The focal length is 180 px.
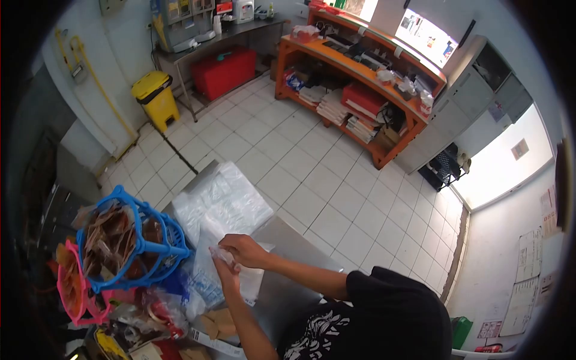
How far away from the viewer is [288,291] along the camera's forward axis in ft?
1.96

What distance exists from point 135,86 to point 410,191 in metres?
3.33

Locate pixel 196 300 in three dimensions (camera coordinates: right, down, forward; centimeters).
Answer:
(-31.8, 40.6, 48.8)

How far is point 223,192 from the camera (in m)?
0.68

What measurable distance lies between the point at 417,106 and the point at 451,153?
985 millimetres

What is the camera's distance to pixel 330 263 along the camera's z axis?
620 mm

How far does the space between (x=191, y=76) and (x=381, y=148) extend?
91.41 inches

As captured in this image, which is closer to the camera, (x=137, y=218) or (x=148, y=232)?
(x=137, y=218)

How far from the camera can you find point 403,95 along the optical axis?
113.1 cm

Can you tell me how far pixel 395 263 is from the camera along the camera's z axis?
1.46 meters

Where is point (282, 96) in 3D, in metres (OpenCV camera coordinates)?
(-0.049, -1.001, 1.918)

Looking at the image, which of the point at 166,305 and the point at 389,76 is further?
the point at 389,76

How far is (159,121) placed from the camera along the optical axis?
1.68m

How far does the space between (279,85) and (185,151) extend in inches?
49.18

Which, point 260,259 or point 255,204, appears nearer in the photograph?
point 260,259

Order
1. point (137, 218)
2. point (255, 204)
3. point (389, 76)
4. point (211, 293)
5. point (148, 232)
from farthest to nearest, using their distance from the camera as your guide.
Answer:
point (389, 76) → point (255, 204) → point (211, 293) → point (148, 232) → point (137, 218)

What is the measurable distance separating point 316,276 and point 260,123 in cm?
183.4

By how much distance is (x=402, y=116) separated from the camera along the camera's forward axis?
4.890 ft

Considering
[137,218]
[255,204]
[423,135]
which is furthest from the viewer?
[423,135]

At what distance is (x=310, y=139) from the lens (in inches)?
75.21

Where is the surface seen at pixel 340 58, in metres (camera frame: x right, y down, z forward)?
(0.454, -1.088, 1.262)

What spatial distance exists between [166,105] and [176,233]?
170.6cm

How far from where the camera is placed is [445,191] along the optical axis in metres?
1.93
